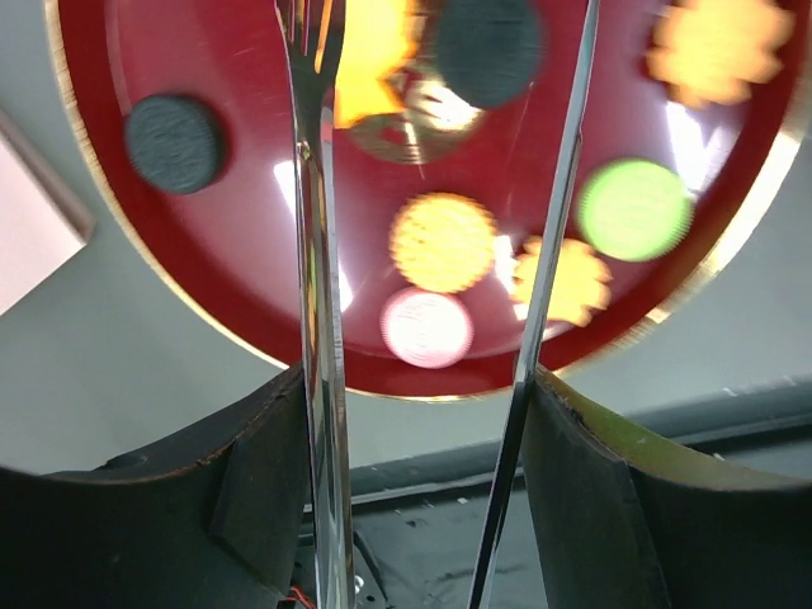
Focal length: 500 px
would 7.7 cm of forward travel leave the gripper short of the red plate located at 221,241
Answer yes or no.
Yes.
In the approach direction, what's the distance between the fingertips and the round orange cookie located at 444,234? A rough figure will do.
Approx. 9 cm.
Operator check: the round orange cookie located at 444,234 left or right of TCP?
Right.
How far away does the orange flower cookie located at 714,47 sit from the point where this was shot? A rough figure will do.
Approx. 18 cm.
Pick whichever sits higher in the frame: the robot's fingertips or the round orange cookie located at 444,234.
The round orange cookie located at 444,234.
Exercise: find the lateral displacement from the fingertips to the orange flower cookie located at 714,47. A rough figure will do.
Right by 11 cm.
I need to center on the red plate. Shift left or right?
Left.
